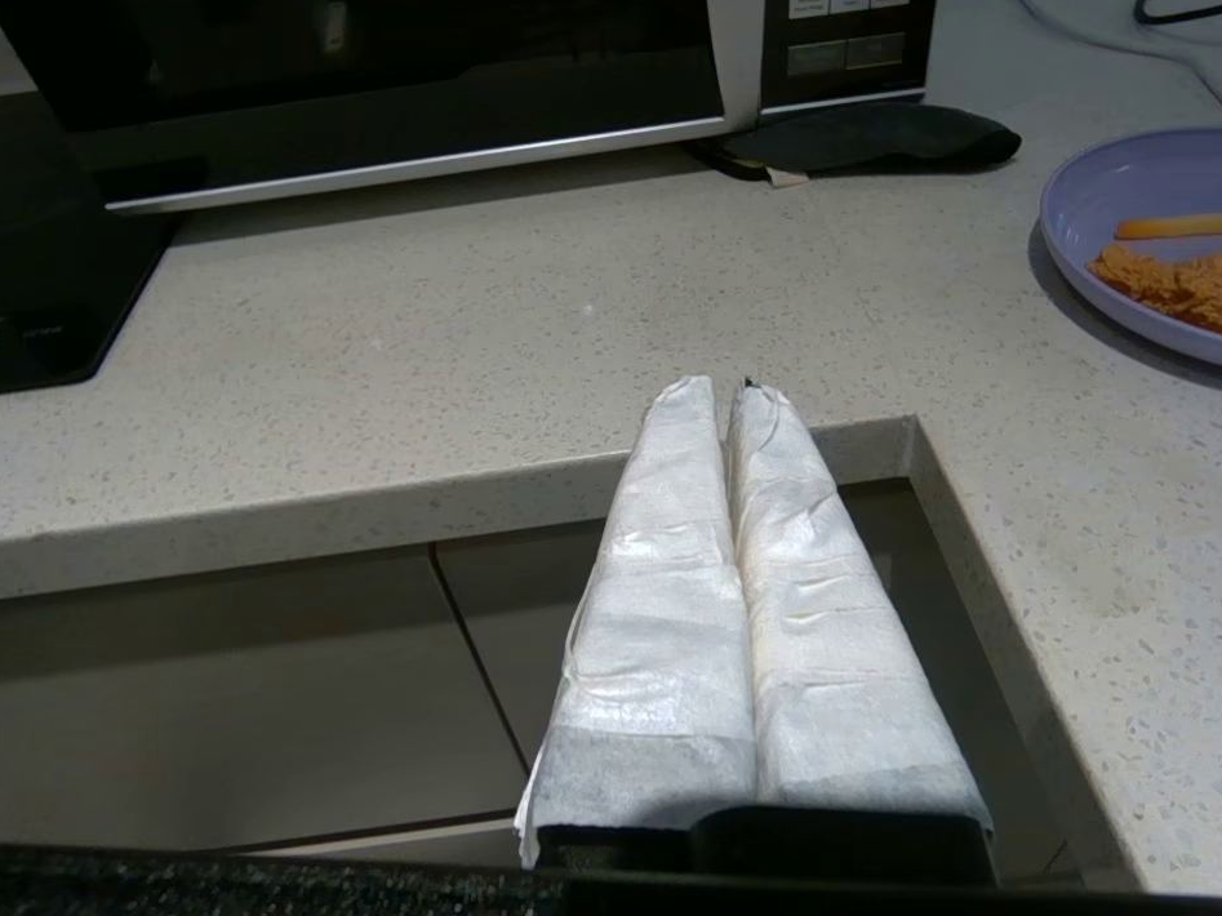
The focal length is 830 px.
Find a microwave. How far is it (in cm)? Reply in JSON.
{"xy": [235, 94], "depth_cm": 43.8}
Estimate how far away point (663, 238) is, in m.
0.457
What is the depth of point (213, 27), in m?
0.414
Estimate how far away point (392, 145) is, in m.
0.464
